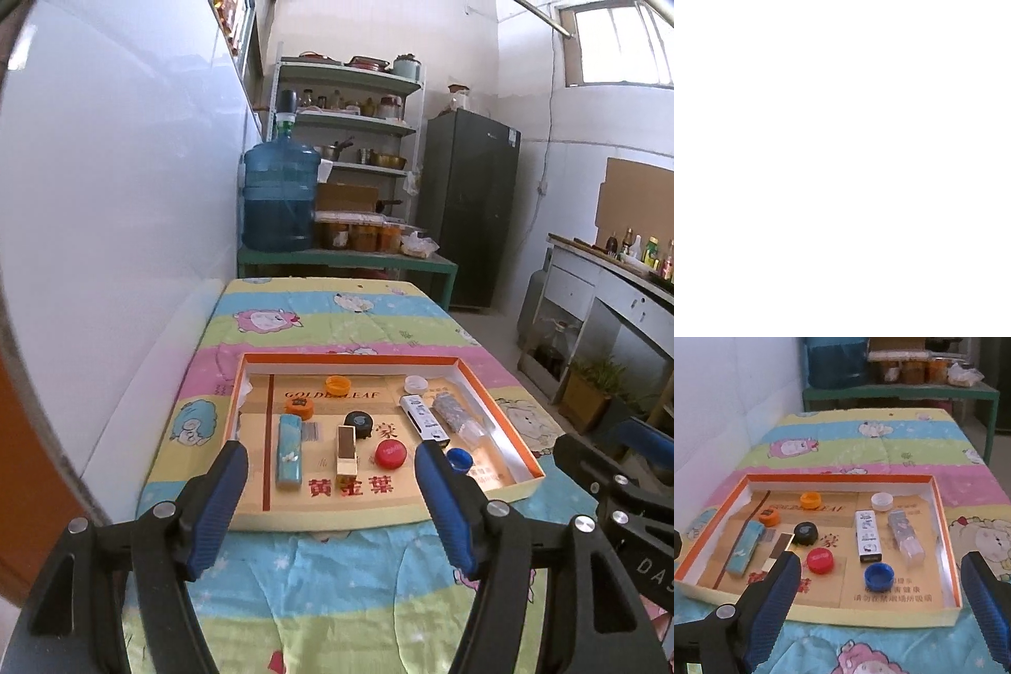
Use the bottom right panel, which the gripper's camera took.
Q1. Estimate the blue cap at pixel (879, 575)'s real width, not how big it looks in the image.
A1. Around 3.1 centimeters.

Q2. Quick one: depth of the blue cap at pixel (879, 575)?
A2. Around 27.5 centimeters.

